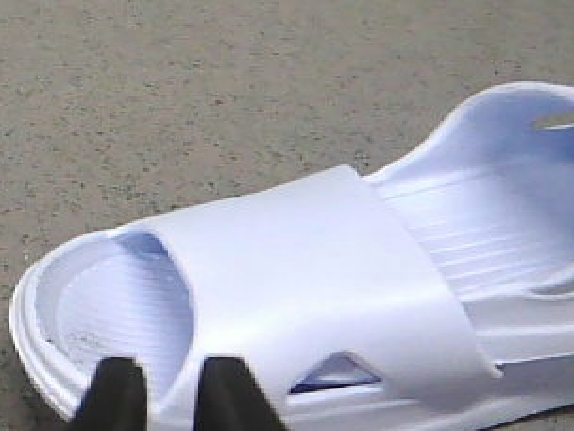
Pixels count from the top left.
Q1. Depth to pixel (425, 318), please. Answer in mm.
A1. 274 mm

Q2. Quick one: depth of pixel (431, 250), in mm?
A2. 322 mm

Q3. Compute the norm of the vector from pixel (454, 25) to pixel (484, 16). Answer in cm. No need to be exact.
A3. 3 cm

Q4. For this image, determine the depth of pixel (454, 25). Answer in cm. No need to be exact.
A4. 61 cm

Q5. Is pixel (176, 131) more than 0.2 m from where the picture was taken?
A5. yes

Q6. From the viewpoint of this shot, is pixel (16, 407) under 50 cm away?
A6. yes

